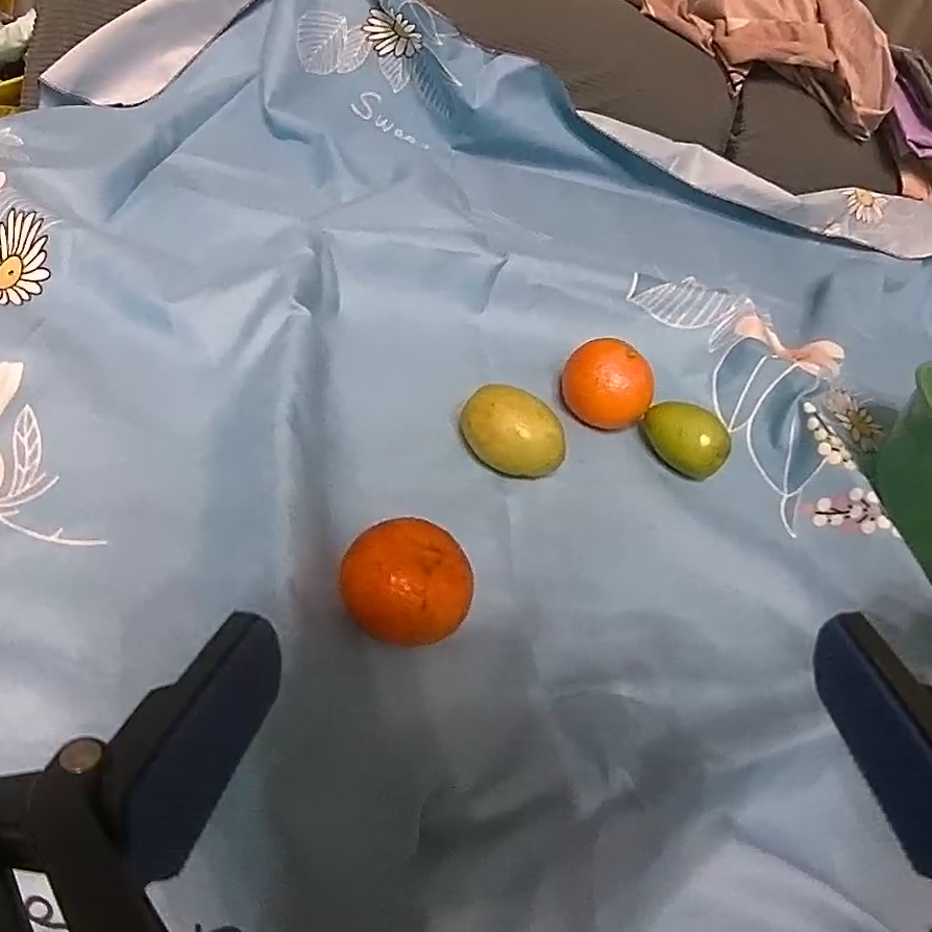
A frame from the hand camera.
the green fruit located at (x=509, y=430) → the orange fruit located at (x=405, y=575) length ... 9cm
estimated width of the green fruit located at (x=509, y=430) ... 5cm
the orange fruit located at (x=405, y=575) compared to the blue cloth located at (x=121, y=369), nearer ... The orange fruit
